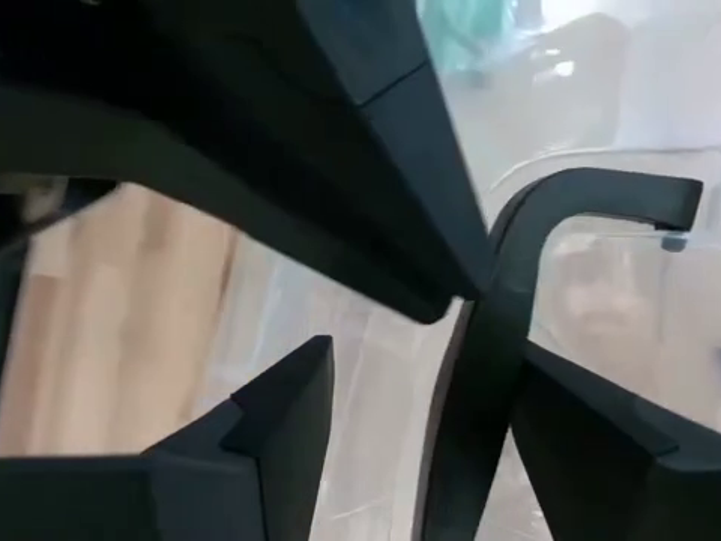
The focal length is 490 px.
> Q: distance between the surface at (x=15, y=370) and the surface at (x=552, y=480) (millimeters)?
471
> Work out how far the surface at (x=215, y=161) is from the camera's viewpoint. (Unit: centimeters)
6.9
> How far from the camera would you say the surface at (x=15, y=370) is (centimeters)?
41.9
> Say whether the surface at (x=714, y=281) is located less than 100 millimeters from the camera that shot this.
no
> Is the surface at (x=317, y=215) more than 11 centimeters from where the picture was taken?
no
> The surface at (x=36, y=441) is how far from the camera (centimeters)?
39.3
